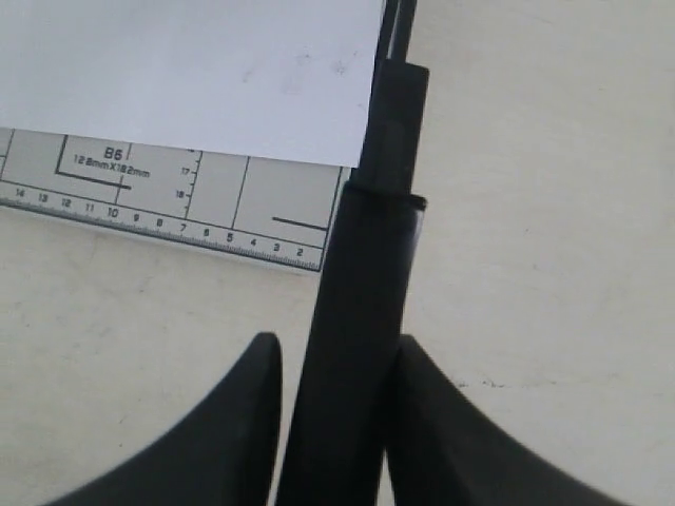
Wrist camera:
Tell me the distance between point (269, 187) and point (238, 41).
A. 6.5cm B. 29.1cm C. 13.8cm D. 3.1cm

A

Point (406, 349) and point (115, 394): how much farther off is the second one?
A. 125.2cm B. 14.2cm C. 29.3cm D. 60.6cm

B

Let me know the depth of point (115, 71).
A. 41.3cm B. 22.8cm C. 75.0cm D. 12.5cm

B

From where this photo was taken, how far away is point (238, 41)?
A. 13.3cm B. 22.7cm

B

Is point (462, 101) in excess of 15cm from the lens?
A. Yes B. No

A

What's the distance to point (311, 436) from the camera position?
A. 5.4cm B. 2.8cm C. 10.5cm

C

